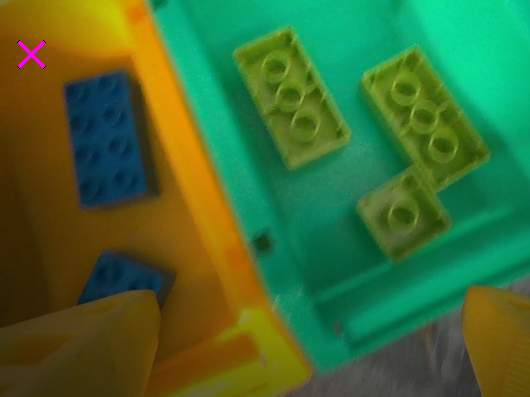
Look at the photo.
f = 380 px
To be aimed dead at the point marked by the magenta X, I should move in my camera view up.
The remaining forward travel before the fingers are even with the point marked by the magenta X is 9.3 cm.
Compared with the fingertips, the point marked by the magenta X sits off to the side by 11.8 cm left.
